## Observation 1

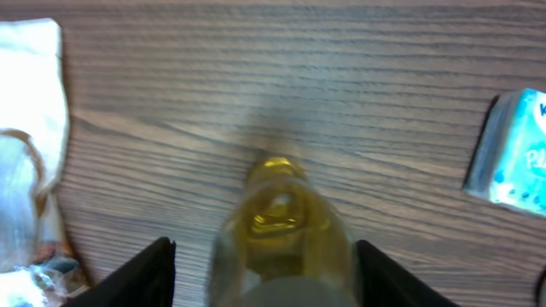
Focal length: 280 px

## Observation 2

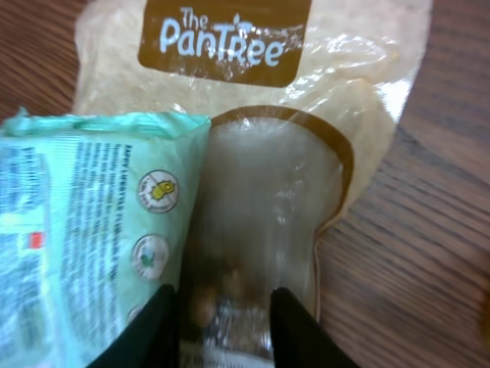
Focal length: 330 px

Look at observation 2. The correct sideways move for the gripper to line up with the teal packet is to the left.
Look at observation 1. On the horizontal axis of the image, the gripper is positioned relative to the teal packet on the left.
